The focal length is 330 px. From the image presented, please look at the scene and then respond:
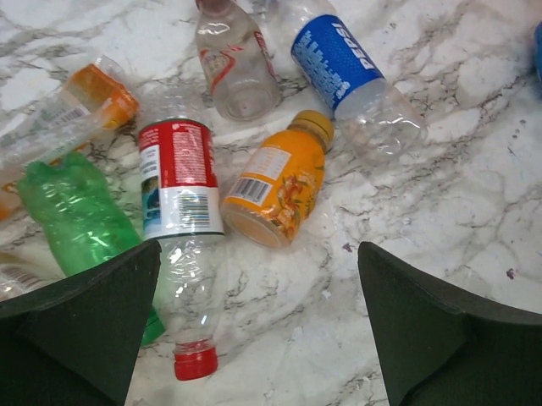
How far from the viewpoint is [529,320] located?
2.47 inches

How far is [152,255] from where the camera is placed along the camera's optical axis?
0.139m

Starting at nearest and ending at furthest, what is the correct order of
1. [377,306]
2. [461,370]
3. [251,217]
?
[461,370] < [377,306] < [251,217]

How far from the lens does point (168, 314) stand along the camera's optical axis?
23.6 centimetres

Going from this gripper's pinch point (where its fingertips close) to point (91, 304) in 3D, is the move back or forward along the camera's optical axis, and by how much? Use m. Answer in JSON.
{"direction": "back", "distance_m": 0.057}

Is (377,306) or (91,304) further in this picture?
(377,306)

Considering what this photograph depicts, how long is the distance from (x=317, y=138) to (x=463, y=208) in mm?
159

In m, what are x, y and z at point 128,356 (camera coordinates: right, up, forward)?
(-0.051, -0.053, 0.116)

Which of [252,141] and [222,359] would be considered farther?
[252,141]

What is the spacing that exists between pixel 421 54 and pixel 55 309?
38.6 centimetres

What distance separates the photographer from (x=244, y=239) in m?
0.300

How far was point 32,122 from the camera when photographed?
0.948 feet

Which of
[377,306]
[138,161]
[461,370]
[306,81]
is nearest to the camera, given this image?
[461,370]

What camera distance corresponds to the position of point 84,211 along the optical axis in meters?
0.246

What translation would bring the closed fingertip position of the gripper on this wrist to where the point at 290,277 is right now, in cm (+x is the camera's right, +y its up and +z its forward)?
(2.2, -4.4, 14.5)

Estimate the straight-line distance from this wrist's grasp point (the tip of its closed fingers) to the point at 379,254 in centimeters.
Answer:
5.3

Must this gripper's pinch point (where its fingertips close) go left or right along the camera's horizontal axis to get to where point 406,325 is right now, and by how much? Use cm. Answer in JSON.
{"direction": "right", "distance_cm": 4.6}

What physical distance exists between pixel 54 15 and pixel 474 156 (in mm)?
452

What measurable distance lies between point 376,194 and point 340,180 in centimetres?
3.6

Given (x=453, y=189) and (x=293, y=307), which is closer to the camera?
(x=293, y=307)

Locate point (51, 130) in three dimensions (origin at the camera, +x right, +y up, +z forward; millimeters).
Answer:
(-179, 61, 263)

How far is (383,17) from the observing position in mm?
354

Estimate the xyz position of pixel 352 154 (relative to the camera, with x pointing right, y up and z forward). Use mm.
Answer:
(76, 51, 321)

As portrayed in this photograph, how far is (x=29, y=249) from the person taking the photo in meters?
0.291

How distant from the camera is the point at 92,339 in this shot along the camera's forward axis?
0.093 meters

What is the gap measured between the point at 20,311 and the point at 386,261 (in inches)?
4.11

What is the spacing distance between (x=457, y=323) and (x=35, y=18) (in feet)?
1.482
